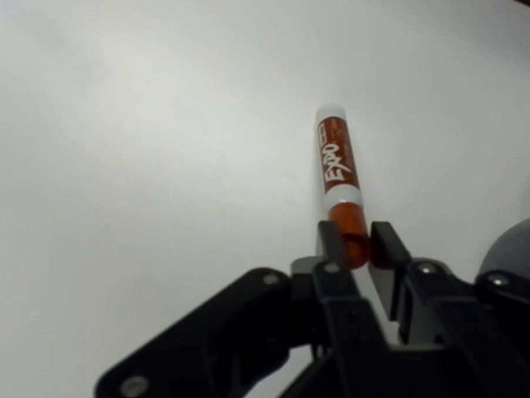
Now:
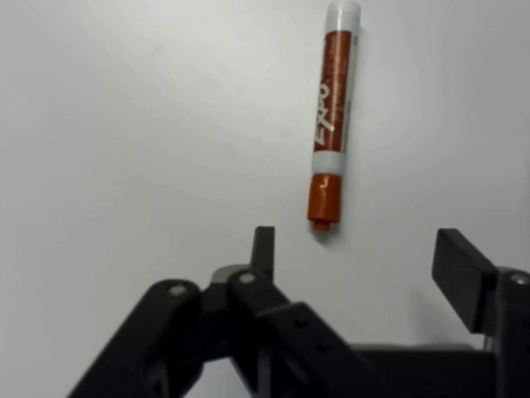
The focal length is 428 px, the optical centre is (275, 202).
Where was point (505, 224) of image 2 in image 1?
hidden
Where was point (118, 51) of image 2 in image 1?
[69, 235]
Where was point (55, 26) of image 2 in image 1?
[4, 216]
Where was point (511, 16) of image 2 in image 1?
[431, 166]
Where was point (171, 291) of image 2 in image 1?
on the gripper
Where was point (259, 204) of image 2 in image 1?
hidden
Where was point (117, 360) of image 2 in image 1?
on the gripper
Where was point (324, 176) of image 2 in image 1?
moved
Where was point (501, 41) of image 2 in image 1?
[426, 190]
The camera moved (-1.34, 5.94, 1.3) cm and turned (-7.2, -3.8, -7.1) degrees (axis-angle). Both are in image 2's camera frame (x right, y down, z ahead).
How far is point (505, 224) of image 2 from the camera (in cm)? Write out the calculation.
In image 1: hidden, so can't triangulate
Estimated depth: about 21.6 cm
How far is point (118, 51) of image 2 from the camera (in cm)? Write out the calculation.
In image 1: (69, 235)
Lens distortion: small
Corrected for the turn = (69, 235) rotated by (7.2, 3.8, 7.1) degrees = (103, 158)
Shift in y = 158 - 51 = 107 px
Pixels from centre = 158 - 202 = -44 px
Depth = (focal length * move down - pixels from centre * move ahead) / shift = (428 * 5.94 - (-44) * 1.3) / 107 = (2542.32 - (-57.2)) / 107 = 2599.52 / 107 = 24.3 cm
